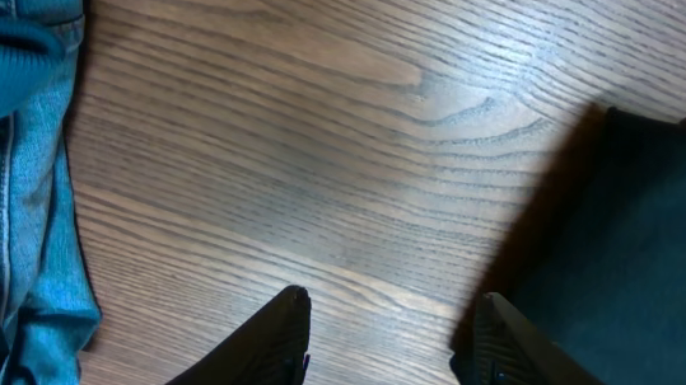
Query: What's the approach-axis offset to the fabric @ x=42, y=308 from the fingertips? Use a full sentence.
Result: The forward offset of the fabric @ x=42, y=308 from the gripper's fingertips along the tool axis is 10.4 cm.
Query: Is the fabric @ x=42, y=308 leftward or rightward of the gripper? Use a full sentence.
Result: In this image, the fabric @ x=42, y=308 sits on the gripper's left.
